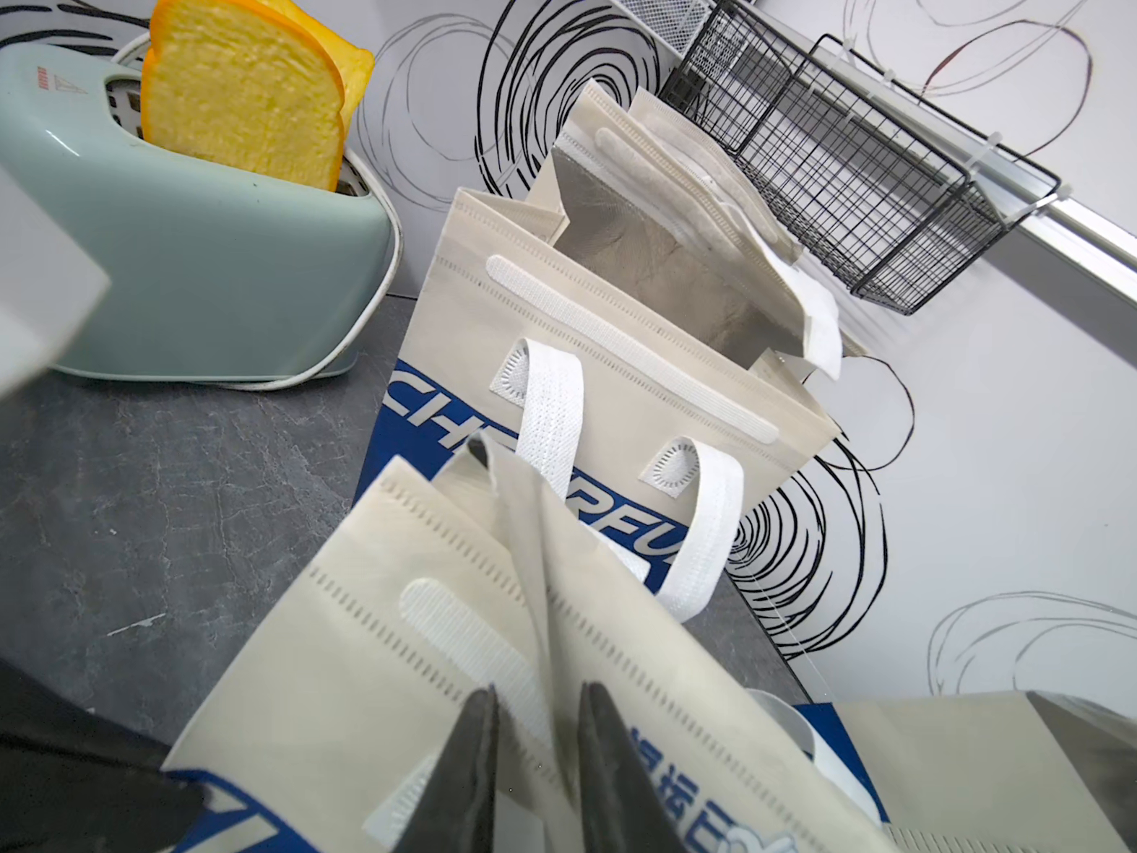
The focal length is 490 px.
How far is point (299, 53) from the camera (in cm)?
28.6
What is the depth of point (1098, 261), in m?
0.36
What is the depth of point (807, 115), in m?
0.51
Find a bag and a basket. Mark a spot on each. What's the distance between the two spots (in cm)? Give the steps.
Bag: at (511, 302), depth: about 20.6 cm
Basket: at (887, 185), depth: about 46.4 cm
Offset across the image: about 38.5 cm
Depth offset = 46.4 - 20.6 = 25.8 cm
Distance = sqrt(offset across the image^2 + depth offset^2) = sqrt(38.5^2 + 25.8^2) = 46.3 cm
